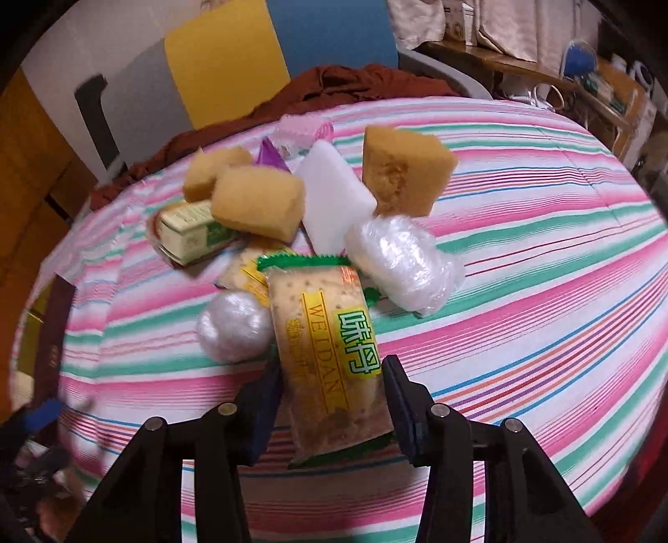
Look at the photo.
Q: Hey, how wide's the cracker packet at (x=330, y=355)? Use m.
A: approximately 0.042 meters
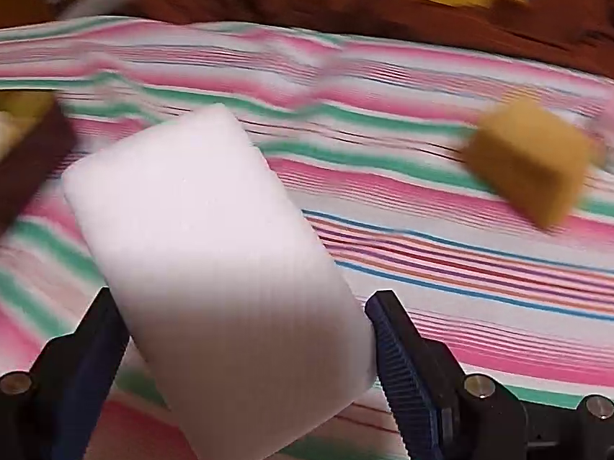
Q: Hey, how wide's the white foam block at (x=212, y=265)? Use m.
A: approximately 0.053 meters
